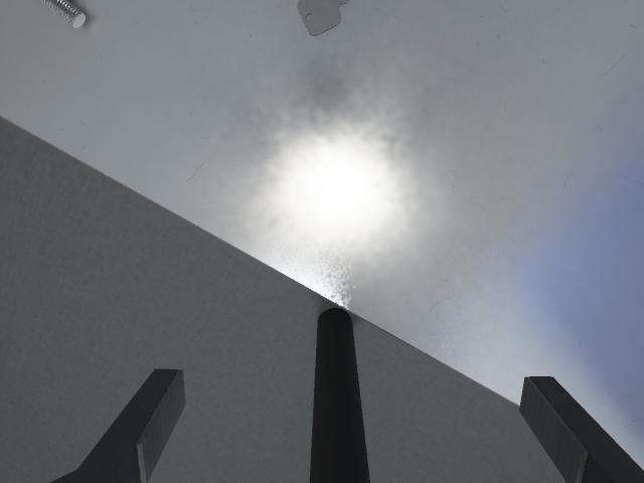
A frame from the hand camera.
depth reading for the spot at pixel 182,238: 41 inches.
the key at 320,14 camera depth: 12 inches.
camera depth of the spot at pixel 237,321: 44 inches.
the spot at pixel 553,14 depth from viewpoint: 12 inches.
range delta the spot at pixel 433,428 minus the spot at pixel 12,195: 7 inches.
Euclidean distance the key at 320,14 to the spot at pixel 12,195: 41 inches.
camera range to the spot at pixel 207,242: 41 inches.
